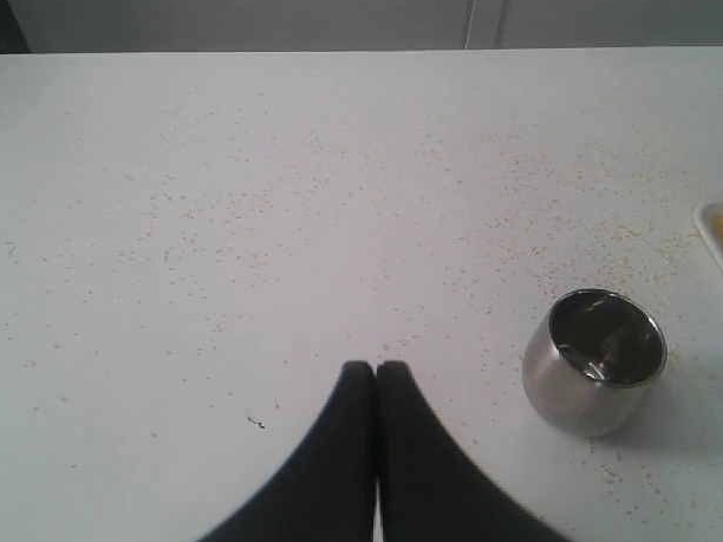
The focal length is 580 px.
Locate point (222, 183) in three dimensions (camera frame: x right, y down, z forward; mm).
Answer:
(-124, -78, 519)

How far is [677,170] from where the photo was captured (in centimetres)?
53.8

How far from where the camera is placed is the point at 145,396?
1.275ft

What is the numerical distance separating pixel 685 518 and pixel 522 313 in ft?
0.523

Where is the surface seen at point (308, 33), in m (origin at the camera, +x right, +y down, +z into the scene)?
(-0.094, -0.427, 1.035)

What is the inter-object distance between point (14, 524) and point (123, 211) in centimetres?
24.9

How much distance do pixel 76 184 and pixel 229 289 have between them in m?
0.189

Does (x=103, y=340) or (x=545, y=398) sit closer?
(x=545, y=398)

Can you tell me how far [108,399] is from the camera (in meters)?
0.387

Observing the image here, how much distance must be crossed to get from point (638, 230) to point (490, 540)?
485 millimetres

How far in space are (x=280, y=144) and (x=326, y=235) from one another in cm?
12.7

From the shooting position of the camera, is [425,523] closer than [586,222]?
Yes

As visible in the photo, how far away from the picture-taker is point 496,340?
1.380ft

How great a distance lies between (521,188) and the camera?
0.522 meters

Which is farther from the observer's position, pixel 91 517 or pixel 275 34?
pixel 275 34

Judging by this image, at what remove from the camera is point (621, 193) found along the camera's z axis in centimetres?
51.9

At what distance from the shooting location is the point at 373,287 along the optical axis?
44.9 centimetres

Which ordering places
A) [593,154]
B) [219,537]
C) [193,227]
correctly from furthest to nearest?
[593,154] → [193,227] → [219,537]

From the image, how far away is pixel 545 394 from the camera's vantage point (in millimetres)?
361

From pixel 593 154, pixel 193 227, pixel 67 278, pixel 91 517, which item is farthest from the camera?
pixel 593 154

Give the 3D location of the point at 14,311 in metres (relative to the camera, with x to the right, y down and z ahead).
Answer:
(-0.252, 0.029, 0.430)

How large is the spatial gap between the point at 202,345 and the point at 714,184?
0.465 meters

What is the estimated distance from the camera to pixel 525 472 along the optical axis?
36.2 centimetres
